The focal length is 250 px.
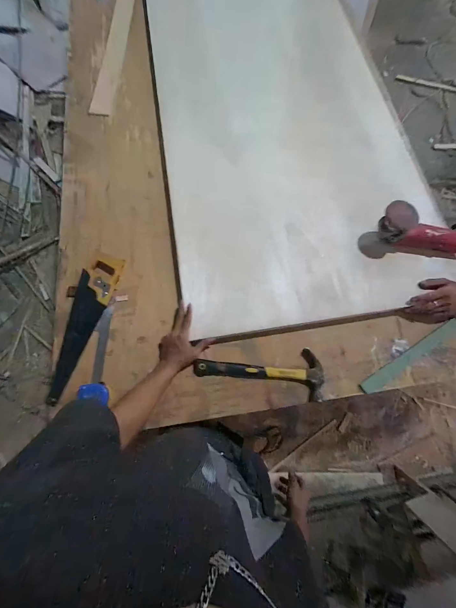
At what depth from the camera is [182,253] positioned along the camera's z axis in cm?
69.9

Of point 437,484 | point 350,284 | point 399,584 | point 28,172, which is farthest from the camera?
point 28,172

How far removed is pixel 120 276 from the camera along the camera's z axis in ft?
2.329

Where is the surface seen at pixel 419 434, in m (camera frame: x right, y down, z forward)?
(1.012, 0.692, 1.346)

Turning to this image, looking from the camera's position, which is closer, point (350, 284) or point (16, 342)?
point (350, 284)

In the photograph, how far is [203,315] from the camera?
66.4 cm

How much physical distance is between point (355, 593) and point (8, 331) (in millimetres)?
2129

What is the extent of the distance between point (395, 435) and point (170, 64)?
1.989 metres

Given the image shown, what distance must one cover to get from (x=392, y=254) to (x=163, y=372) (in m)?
0.720

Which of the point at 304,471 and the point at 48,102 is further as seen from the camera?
the point at 48,102

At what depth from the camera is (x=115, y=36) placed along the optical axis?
3.304ft

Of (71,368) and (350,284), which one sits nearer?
(71,368)

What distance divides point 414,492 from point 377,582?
0.412 meters

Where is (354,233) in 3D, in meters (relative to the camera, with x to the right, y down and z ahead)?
(0.387, -0.215, 0.778)

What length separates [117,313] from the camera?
2.270 ft

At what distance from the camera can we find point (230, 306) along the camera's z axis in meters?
0.679

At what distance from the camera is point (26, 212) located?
1.644 meters

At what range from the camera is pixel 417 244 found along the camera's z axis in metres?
0.719

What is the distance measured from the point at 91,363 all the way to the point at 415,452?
1617mm

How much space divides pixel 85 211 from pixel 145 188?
0.633 feet

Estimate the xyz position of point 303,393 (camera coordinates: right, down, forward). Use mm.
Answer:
(193, 230, 655)

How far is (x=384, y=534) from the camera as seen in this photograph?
3.773 feet

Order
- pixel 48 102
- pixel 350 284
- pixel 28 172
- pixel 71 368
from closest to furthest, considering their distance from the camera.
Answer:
1. pixel 71 368
2. pixel 350 284
3. pixel 28 172
4. pixel 48 102
